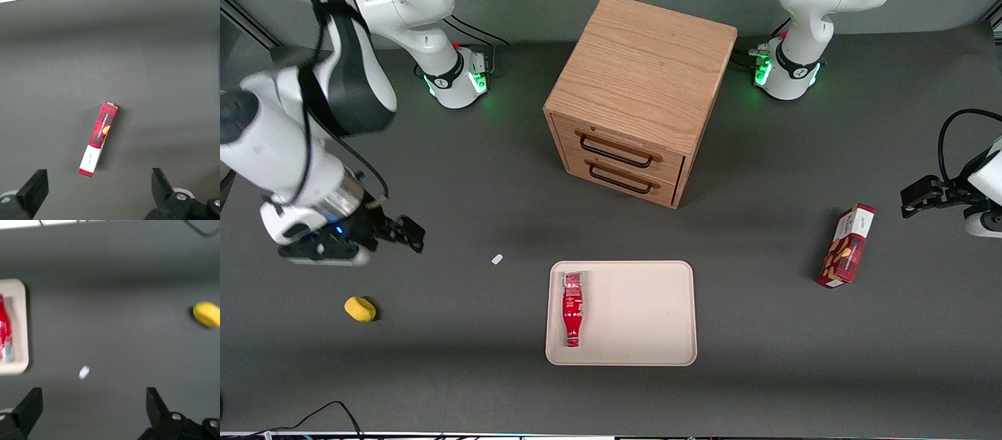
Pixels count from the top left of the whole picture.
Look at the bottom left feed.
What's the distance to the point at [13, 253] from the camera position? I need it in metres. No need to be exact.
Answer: 0.51 metres
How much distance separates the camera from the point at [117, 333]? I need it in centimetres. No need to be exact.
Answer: 51 centimetres
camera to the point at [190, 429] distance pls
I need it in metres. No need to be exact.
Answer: 0.09 metres
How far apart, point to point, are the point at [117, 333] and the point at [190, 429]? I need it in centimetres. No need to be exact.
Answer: 42 centimetres
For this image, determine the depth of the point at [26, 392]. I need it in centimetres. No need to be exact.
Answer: 50 centimetres
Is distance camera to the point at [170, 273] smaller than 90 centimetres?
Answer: Yes
